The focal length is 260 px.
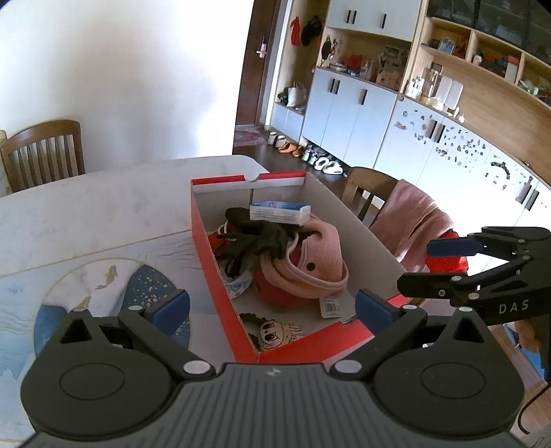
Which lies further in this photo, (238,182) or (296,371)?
(238,182)

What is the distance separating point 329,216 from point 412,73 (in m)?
1.904

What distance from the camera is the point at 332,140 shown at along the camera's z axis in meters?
2.376

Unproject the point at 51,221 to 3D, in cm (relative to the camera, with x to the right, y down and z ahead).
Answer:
(-45.8, -1.7, 38.7)

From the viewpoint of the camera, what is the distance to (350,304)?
1.213ft

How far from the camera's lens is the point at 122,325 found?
78mm

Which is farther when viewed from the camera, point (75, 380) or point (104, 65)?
point (104, 65)

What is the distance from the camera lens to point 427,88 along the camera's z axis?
158.9cm

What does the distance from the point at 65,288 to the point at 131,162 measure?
1.094 meters

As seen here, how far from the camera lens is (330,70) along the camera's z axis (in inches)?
83.51

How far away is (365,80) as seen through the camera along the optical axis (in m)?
1.866

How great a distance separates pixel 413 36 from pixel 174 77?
1724 millimetres

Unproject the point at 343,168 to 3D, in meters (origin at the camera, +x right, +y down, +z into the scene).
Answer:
(0.707, -0.606, 2.460)

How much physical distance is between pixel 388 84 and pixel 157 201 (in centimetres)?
218.3

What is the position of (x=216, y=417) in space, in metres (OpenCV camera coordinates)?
(-0.012, 0.039, 0.042)

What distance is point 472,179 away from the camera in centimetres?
132.9

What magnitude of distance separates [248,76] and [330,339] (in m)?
3.236

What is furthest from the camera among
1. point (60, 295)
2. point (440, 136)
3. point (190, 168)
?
point (440, 136)

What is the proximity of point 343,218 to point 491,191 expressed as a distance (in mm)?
1589

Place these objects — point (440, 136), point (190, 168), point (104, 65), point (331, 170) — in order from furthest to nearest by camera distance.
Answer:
1. point (331, 170)
2. point (440, 136)
3. point (104, 65)
4. point (190, 168)

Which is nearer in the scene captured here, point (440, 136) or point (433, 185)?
point (440, 136)

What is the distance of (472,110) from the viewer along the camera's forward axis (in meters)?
1.363

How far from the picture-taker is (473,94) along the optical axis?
1307 mm
